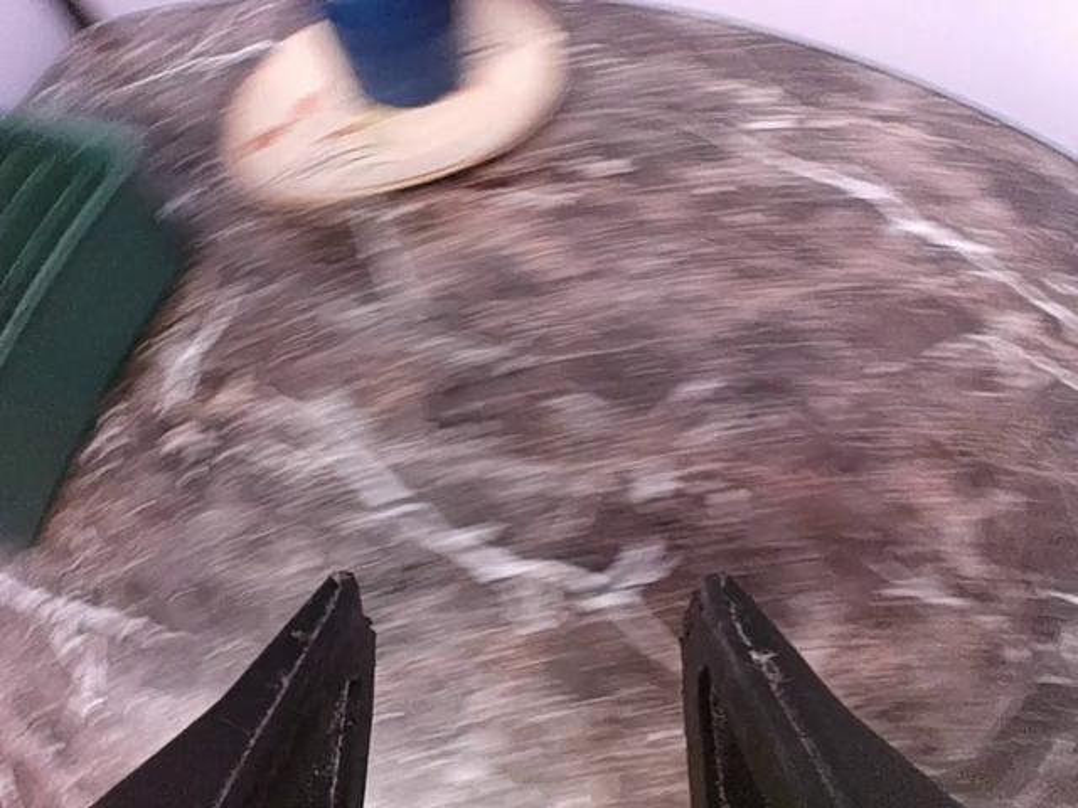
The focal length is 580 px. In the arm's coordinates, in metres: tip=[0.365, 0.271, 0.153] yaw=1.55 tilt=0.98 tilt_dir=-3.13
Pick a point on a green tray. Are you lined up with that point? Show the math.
Green tray: at (88, 256)
Spot straight below the gripper: (547, 618)
Gap right in the image ≈ -0.211 m
Gap up in the image ≈ 0.140 m
Image right, in the arm's axes = (cos(yaw), sin(yaw)) = (cos(1.55), sin(1.55)) = (0.021, 1.000)
Image up, in the arm's axes = (-sin(yaw), cos(yaw)) = (-1.000, 0.021)
Move = gap right · image right + gap up · image up = -0.211 · (0.021, 1.000) + 0.140 · (-1.000, 0.021) = (-0.144, -0.208) m
Goal = tip + move = (0.365, 0.271) + (-0.144, -0.208) = (0.221, 0.063) m
Distance to move = √((-0.144)² + (-0.208)²) = 0.253 m
Lined up (within 0.02 m)? 0.253 ≥ 0.02, so no
